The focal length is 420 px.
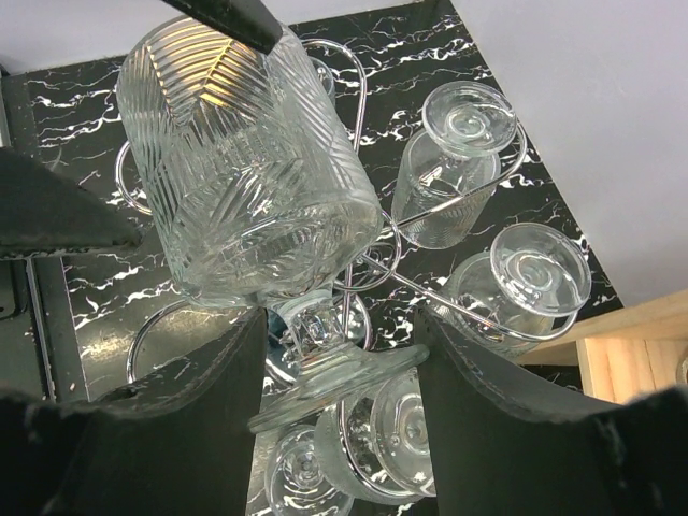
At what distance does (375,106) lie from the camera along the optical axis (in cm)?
66.3

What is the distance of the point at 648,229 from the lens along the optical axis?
0.529 metres

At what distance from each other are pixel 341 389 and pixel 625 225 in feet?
1.943

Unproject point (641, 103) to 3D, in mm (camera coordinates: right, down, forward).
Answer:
(344, -186, 488)

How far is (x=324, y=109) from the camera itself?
0.411ft

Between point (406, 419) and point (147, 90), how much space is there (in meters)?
0.168

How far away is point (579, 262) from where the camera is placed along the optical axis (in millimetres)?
228

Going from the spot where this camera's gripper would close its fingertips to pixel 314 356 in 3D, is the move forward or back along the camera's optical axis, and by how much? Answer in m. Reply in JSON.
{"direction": "back", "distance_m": 0.031}

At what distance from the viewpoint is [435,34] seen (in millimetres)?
730

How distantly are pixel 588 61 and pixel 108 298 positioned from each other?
678 mm

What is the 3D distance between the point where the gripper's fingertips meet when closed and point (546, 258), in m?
0.139

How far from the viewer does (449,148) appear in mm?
250

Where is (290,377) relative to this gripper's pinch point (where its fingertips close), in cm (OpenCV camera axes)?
(-6.8, 12.0, 36.0)

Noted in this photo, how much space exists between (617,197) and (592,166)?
5.6 centimetres

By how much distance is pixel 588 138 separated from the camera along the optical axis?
57.4 centimetres

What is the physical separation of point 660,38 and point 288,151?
1.741ft

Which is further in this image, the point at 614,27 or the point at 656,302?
the point at 614,27

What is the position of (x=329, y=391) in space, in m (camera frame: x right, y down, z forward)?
(-0.005, 0.033, 0.108)

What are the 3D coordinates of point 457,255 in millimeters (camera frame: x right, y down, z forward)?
(155, -10, 597)

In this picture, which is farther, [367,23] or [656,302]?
[367,23]

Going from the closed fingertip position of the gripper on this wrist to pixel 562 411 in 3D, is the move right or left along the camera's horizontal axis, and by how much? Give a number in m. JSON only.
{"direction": "right", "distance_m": 0.032}

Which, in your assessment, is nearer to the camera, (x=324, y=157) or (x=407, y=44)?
(x=324, y=157)

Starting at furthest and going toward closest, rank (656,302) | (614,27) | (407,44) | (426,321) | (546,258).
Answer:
(407,44) > (614,27) > (656,302) > (546,258) > (426,321)

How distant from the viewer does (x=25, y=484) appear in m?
0.041

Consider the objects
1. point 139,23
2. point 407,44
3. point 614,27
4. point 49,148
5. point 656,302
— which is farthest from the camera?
point 407,44

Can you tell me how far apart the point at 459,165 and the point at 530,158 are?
0.475 metres

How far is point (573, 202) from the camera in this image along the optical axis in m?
0.636
